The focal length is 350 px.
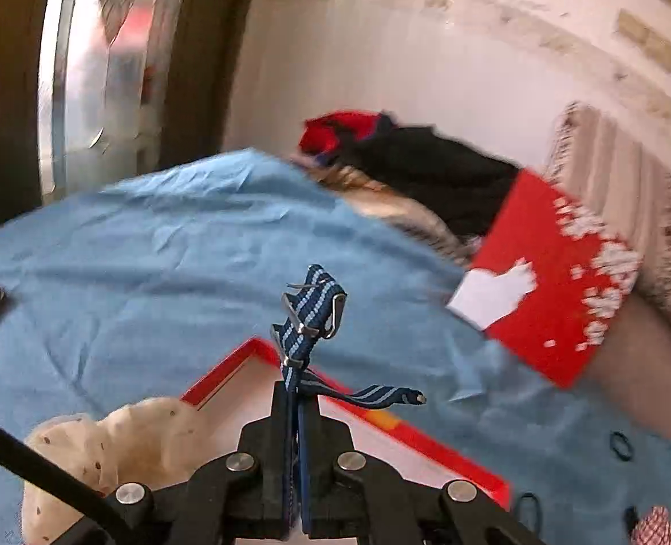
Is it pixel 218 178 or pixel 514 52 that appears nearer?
pixel 218 178

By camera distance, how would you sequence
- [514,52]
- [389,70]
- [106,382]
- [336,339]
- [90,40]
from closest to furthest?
[106,382] < [336,339] < [90,40] < [514,52] < [389,70]

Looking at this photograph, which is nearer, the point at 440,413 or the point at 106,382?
the point at 106,382

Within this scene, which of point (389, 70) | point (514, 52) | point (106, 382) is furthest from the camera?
point (389, 70)

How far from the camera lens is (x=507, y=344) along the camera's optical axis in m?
0.446

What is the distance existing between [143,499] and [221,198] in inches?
19.57

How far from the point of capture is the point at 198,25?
71.4 cm

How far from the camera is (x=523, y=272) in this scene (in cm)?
43.4

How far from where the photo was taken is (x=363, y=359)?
1.094 feet

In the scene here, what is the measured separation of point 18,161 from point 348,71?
0.831m

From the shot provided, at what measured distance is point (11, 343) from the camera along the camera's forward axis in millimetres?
202

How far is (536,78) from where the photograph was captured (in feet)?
2.019

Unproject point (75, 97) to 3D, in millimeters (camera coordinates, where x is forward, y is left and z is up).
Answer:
(557, 563, 415)

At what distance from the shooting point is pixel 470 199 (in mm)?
636

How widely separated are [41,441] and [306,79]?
3.316ft

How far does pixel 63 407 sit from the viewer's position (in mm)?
187

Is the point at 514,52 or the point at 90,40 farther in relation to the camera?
the point at 514,52

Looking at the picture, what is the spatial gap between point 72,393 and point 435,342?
15.07 inches

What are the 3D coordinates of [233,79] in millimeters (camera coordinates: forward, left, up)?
(932, 292, 600)

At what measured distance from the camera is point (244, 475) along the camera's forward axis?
0.219ft

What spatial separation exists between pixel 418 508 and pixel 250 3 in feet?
3.722

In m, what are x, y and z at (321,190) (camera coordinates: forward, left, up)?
(0.583, 0.022, 0.137)

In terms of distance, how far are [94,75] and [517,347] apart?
3.208 feet
